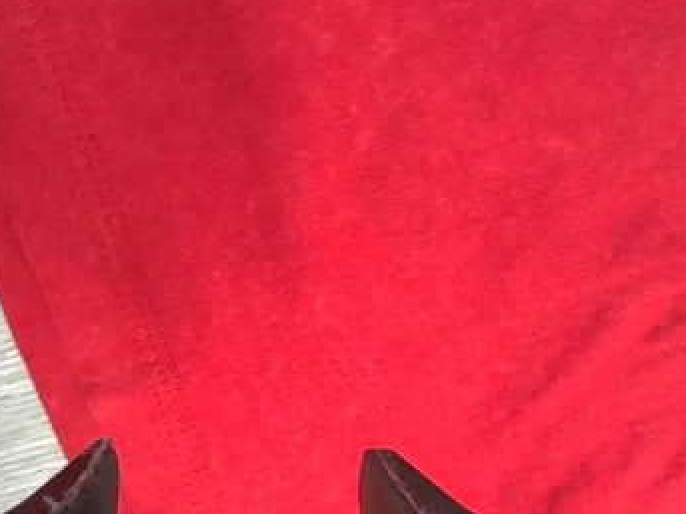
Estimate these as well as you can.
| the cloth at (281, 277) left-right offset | right 9 mm |
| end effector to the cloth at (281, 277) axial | 60 mm |
